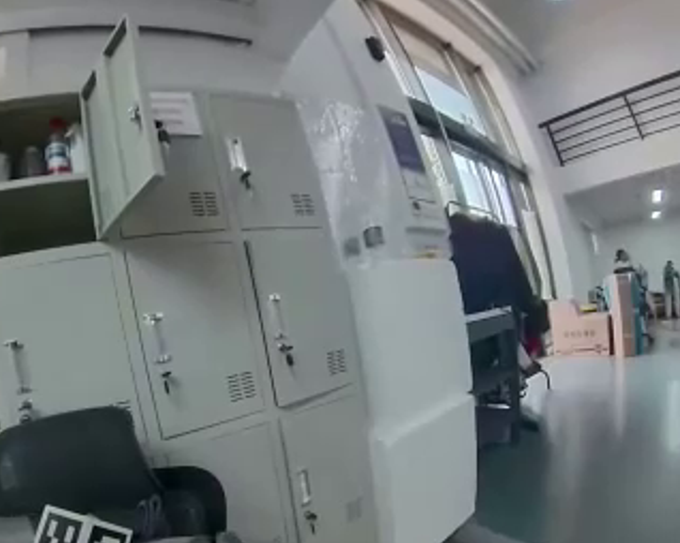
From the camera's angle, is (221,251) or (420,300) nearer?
(221,251)

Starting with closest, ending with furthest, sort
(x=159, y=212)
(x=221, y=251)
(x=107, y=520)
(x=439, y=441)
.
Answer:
(x=107, y=520) < (x=159, y=212) < (x=221, y=251) < (x=439, y=441)

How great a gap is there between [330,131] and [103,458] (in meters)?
1.221

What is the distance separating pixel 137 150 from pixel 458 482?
4.500ft

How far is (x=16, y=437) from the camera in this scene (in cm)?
30.7

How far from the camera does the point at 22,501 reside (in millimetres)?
261

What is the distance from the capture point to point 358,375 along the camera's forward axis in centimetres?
93.3

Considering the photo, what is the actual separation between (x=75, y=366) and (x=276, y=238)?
1.917ft

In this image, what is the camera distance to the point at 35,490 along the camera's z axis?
0.278 m

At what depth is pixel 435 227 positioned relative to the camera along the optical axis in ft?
7.527

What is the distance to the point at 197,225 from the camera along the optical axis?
73.1 centimetres

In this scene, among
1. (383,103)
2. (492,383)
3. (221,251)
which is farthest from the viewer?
(383,103)

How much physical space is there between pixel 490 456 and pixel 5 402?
2.163m

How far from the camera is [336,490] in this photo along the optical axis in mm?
794

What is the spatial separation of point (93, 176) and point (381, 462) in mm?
1072

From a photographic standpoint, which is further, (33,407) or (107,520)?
(33,407)

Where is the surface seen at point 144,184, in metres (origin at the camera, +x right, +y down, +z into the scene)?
(-0.299, -0.160, 0.476)

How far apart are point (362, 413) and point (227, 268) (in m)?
0.562

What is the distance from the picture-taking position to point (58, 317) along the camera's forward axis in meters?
0.468

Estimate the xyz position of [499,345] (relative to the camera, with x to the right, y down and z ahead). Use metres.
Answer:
(0.961, 0.382, 1.977)

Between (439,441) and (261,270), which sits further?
(439,441)

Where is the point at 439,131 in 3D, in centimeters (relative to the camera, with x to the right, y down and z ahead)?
(101.8, -138.7, 346.7)

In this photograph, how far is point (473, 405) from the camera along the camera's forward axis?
119.6cm
